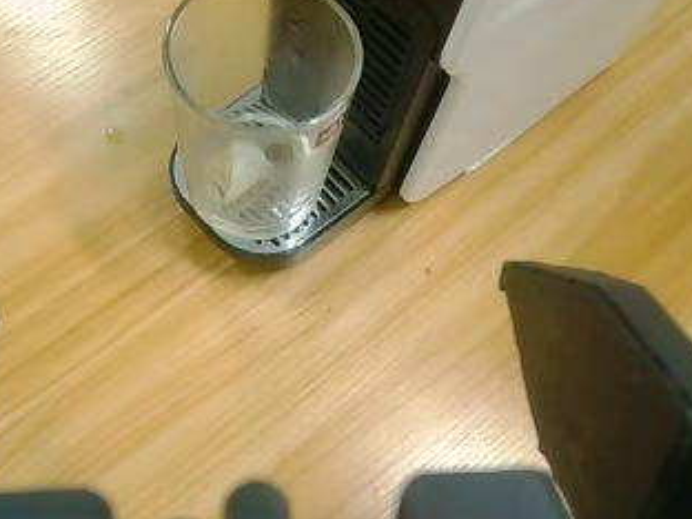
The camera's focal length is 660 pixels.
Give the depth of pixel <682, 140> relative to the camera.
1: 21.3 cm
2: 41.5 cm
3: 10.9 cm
2
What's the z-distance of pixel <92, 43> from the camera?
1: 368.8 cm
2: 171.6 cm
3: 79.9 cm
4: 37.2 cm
4
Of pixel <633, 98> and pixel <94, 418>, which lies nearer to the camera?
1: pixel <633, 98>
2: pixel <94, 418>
2
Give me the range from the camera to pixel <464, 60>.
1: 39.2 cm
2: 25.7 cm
2
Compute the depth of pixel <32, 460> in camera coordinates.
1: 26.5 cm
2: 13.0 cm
1
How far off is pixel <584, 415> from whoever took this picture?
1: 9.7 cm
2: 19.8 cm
1
